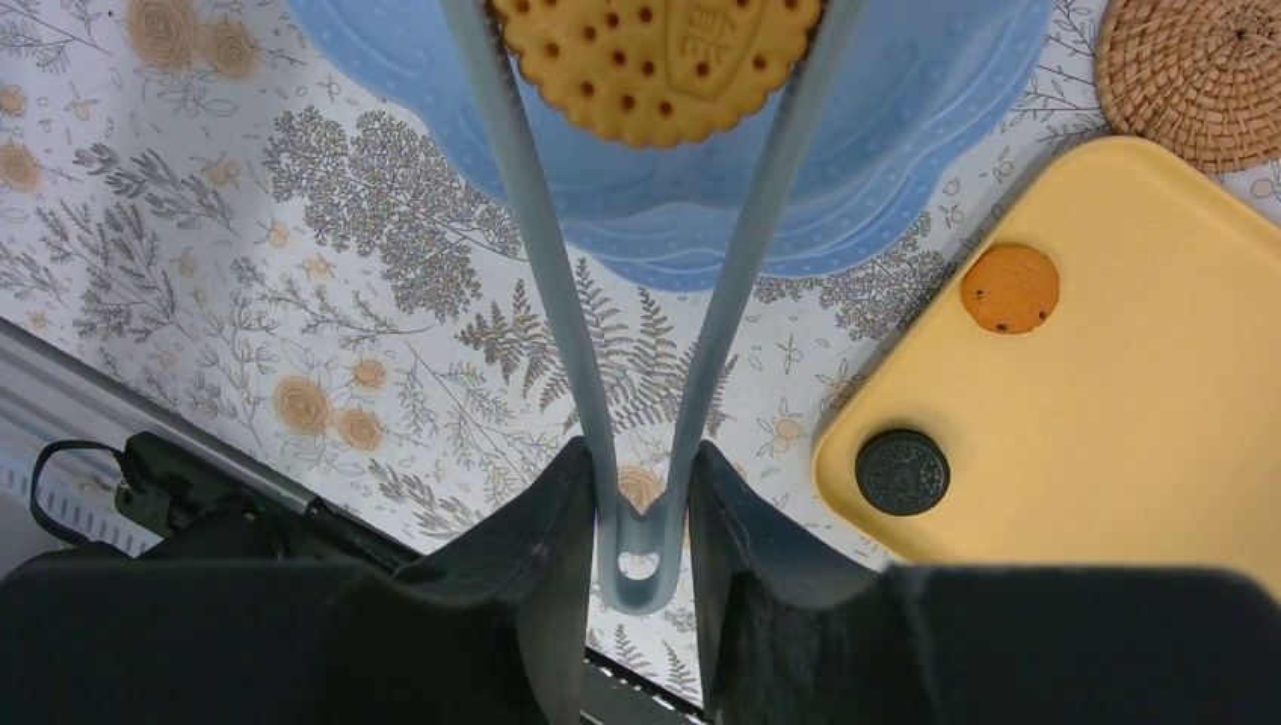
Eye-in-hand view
Q1. Using clock directions with 12 straight ahead, is the yellow tray seen at (1100, 419) nearer 9 o'clock or 3 o'clock for someone in front of the camera facing it?
(1) 9 o'clock (2) 3 o'clock
A1. 1

Q2. Does the right half of the photo contain more or less of the orange cookie seen at (1011, 278) than the left half?
(1) more (2) less
A2. 1

Q3. Suppose another picture is butted against this photo's right edge. Is the orange cookie seen at (1011, 278) nearer that shared border than the opposite edge?
(1) no (2) yes
A3. 2

Q4. Left or right: which direction should I push the yellow tray seen at (1100, 419) to close its gap with the photo's centre line?
(1) right (2) left
A4. 2

